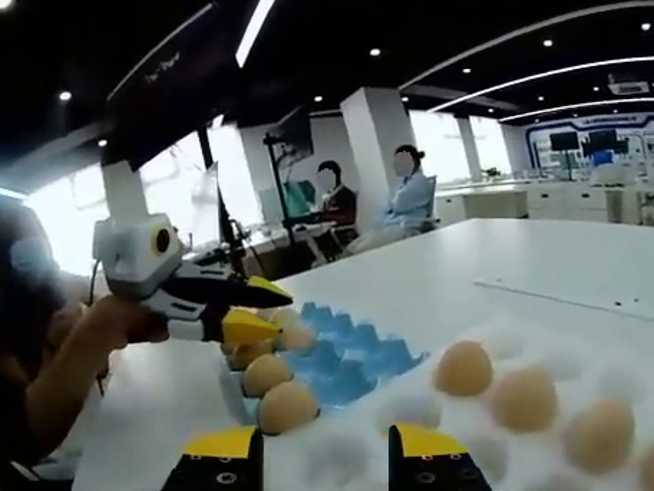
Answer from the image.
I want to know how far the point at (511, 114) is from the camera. 554.6 centimeters
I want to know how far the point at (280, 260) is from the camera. 239.2 centimeters
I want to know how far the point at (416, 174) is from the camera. 226.2 centimeters
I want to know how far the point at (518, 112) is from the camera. 544.0 centimeters
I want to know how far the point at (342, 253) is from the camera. 248.7 centimeters
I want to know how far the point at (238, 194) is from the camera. 452.4 centimeters
